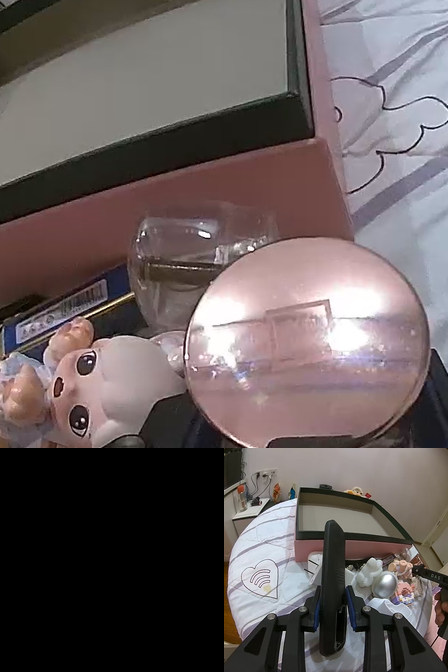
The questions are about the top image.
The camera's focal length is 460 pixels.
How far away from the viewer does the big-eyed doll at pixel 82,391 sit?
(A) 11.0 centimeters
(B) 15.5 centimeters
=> A
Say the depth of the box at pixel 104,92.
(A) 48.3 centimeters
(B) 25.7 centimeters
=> B
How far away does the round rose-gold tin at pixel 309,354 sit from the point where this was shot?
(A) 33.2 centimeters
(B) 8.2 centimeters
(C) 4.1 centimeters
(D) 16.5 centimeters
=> B
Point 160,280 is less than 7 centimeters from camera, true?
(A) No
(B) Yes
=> A
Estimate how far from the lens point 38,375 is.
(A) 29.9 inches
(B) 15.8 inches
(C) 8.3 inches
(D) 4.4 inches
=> D
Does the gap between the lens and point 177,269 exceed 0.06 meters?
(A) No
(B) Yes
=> B
